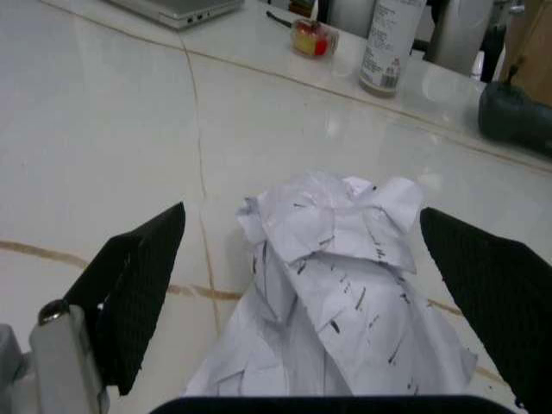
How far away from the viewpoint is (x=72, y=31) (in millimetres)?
360

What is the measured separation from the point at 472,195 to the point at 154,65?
0.357 metres

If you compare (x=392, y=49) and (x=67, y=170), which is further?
(x=392, y=49)

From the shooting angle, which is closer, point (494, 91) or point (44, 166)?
point (44, 166)

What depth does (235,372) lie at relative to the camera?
134 mm

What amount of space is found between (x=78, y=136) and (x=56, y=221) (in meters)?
0.079

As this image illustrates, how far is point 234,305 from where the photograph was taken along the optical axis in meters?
0.160

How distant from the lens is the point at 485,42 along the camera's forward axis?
1.900 feet

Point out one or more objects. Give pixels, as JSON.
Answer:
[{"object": "crumpled paper", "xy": [331, 276]}]

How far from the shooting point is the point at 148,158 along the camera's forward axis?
227 mm

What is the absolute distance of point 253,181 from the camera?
0.227 meters

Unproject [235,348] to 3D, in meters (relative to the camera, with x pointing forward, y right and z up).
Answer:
(0.140, -0.019, -0.053)

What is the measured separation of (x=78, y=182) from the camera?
0.657 ft

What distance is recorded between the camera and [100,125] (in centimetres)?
24.5

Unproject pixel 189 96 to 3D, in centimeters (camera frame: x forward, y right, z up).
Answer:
(29.8, -9.1, 9.0)

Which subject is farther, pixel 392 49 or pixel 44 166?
pixel 392 49

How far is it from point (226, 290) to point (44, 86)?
0.258 m

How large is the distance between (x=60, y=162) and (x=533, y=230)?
0.392 meters
